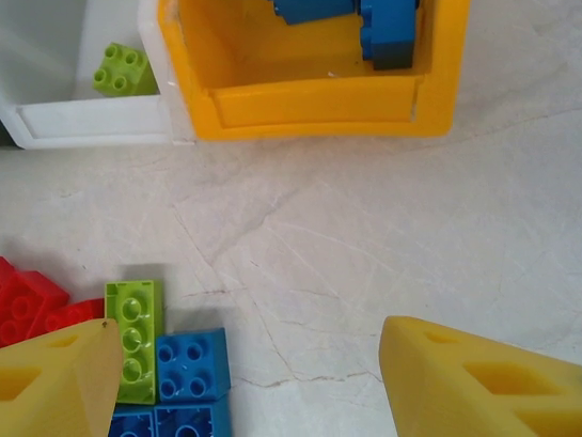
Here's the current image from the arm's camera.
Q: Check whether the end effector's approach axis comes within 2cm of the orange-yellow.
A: nope
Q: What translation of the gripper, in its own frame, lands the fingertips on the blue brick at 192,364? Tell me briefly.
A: Shift 2.7cm left, 10.1cm down and 7.8cm forward.
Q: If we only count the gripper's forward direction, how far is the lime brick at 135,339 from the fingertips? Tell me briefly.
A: 10.2cm in the pointing direction.
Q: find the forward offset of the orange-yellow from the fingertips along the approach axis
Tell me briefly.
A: Around 11.7cm to go.
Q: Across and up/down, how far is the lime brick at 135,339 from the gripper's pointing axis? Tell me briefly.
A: It's 6.2cm left and 10.9cm down in the gripper's frame.
